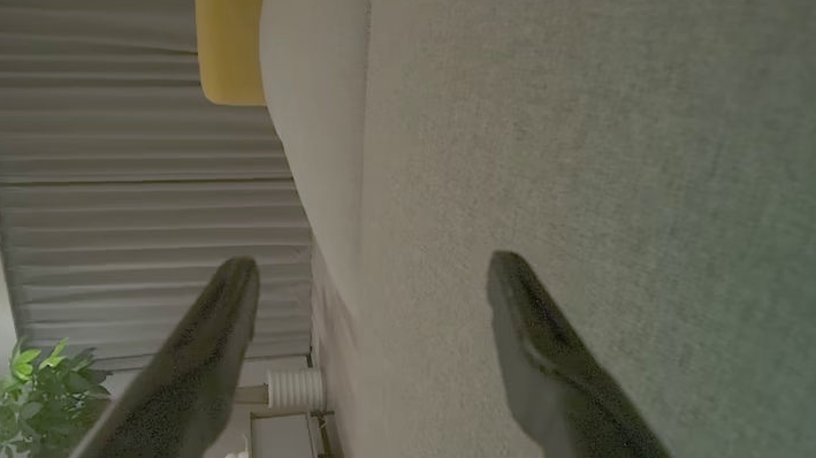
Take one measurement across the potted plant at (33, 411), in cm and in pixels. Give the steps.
True size ≈ 68.0 cm
Opposite edges: (3, 453), (75, 355)
Size in pixels = √((75 - 3)² + (453 - 355)²) = 122 px
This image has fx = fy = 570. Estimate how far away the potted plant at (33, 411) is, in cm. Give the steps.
Distance from the camera = focal length × true size / size in pixels = 570 × 68.0 / 122 = 317.7 cm
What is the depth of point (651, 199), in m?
0.129
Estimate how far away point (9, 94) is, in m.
3.448
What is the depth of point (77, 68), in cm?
346.9
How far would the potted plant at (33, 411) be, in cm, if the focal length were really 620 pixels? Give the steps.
Distance from the camera = focal length × true size / size in pixels = 620 × 68.0 / 122 = 345.6 cm
